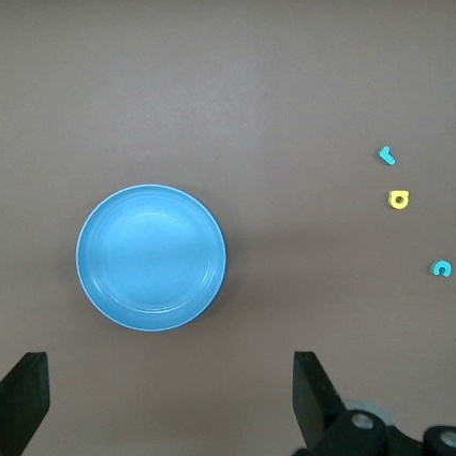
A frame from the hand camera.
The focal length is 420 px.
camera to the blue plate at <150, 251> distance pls 57.1 cm
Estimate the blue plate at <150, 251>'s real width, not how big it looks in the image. 19.8 cm
